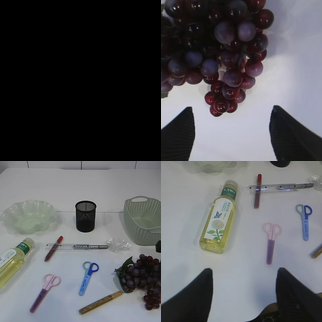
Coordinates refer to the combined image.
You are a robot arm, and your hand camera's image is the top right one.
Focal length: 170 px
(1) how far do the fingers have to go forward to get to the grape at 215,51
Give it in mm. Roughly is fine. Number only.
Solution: 66
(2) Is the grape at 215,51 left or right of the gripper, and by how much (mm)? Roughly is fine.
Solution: 14 to the left
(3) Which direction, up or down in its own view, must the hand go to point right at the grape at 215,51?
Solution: up
